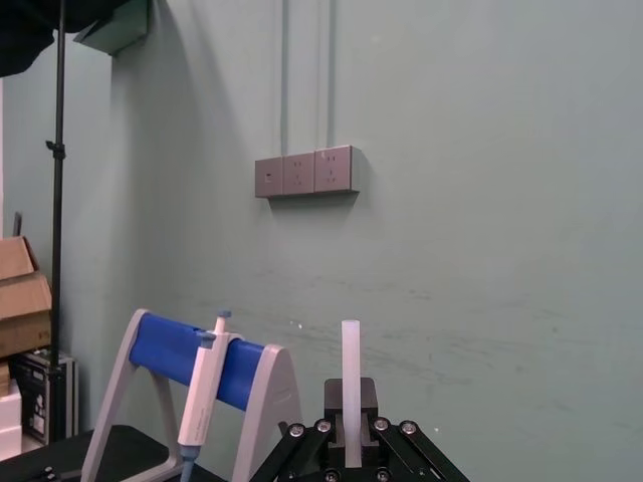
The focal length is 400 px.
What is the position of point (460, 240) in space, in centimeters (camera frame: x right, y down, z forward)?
(22.9, -1.2, 66.8)

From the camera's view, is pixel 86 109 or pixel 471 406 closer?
pixel 471 406

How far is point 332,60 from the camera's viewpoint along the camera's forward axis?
82.2cm

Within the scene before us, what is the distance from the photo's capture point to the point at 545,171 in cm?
59.4

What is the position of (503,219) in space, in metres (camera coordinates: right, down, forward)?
(0.284, -0.045, 0.628)

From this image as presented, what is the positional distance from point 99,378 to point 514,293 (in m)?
1.46

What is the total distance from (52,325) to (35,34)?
2.436ft

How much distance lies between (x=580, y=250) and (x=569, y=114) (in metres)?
0.20

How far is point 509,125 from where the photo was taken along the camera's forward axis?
0.62 meters

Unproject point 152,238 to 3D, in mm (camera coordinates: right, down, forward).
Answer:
(-541, -28, 1232)

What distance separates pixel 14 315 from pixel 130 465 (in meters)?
1.17

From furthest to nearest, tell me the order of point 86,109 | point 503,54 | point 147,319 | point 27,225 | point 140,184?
point 27,225
point 86,109
point 140,184
point 503,54
point 147,319

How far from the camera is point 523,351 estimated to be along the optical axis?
2.002 ft

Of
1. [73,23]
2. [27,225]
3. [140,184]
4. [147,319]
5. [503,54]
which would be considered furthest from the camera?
[27,225]

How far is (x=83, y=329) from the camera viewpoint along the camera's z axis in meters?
1.52

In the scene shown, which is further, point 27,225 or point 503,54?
point 27,225

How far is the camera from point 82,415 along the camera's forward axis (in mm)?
1535

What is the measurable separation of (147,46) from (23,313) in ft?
3.56

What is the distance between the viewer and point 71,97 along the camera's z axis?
158.8cm

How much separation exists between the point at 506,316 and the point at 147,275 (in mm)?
1056

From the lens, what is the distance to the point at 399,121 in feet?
2.40

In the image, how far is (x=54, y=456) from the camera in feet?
2.20

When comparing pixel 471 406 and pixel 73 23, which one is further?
pixel 73 23
